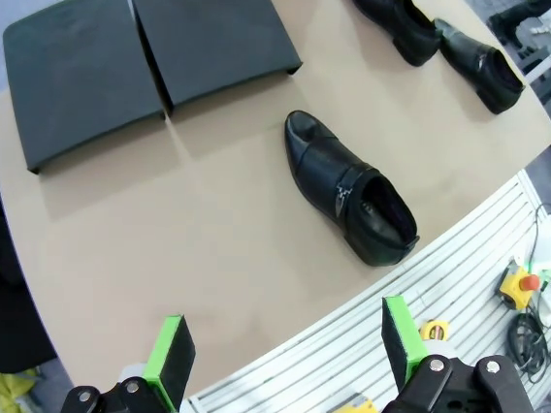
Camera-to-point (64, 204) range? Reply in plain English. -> Point (64, 204) sits about 17.9 inches away.
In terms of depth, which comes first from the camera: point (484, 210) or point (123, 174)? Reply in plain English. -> Point (123, 174), it seems.
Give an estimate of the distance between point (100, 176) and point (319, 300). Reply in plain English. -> My estimate is 14.5 inches.
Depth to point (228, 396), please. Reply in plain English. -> I'd estimate 21.8 inches.
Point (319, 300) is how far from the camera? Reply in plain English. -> Close to 19.3 inches.
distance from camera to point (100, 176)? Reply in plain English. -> 18.8 inches or so.
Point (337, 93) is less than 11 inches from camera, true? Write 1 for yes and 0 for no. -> 0
